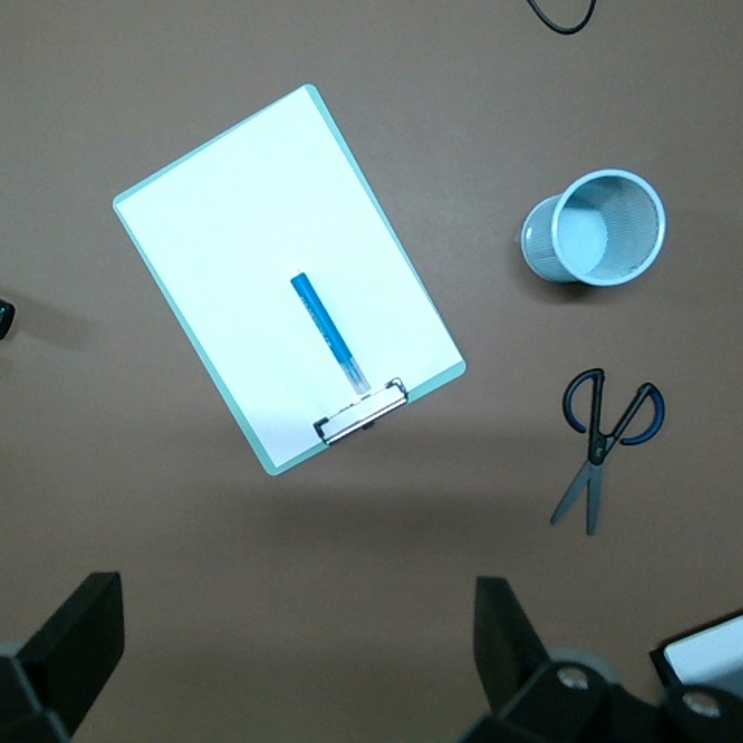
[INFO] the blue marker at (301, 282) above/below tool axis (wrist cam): 9.8 cm up
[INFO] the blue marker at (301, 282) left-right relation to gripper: left
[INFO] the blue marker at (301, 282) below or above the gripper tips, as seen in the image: above
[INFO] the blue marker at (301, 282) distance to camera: 56.0 cm
